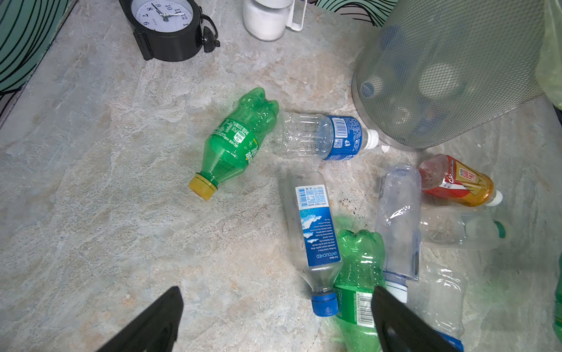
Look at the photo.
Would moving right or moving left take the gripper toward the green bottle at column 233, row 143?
left
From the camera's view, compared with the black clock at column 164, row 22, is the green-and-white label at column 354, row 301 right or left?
right
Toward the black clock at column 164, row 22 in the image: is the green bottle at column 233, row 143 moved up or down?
up
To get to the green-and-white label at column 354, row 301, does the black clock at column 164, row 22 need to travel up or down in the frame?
down
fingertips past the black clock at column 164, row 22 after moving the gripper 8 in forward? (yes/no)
no
